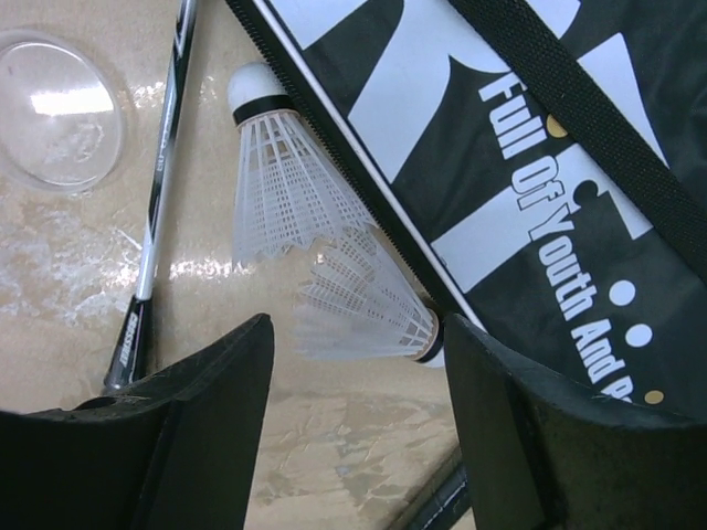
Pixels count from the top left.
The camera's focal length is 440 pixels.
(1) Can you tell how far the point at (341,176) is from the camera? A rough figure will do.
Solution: 0.17 meters
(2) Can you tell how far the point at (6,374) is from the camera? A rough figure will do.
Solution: 0.23 meters
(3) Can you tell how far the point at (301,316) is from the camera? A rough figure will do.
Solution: 0.23 meters
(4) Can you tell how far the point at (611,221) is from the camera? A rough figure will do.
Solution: 0.19 meters
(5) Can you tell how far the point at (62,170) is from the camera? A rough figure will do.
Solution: 0.20 meters
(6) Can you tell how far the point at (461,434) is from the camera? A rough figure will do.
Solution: 0.12 meters
